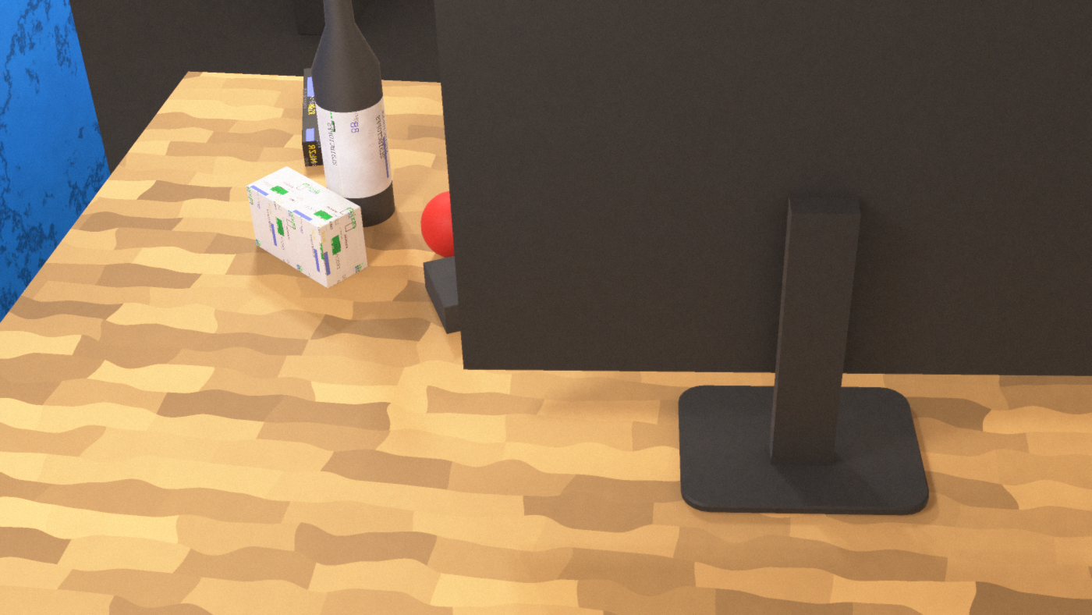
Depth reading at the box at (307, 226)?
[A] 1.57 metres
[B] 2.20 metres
[A]
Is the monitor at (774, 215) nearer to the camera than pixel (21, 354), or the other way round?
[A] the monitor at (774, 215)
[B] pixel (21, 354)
[A]
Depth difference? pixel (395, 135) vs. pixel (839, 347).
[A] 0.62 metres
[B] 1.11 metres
[A]
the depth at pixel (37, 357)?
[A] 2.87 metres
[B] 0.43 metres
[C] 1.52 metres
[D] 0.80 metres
[C]
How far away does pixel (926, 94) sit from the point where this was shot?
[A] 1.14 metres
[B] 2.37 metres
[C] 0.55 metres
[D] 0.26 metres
[A]
